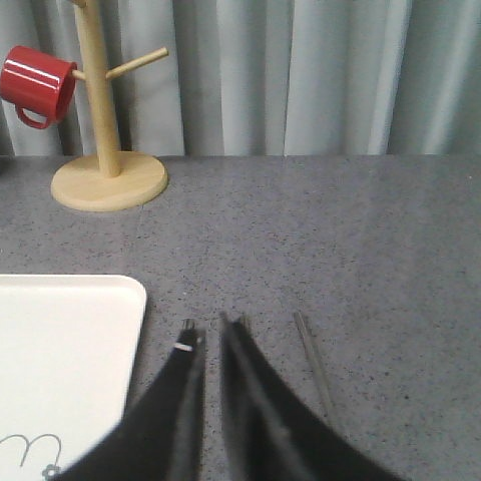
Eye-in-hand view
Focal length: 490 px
In the picture from the camera on the wrist, what's the up/down difference between the white plate seen at (9,366) and the gripper's direction line? A rough figure will do.

17 centimeters down

Does the end effector need a leftward or rightward shift to align with the white plate seen at (9,366)?

Left

I need the approach-axis distance from the fingertips to the white plate seen at (9,366). A rough figure will do.

Around 23 centimeters

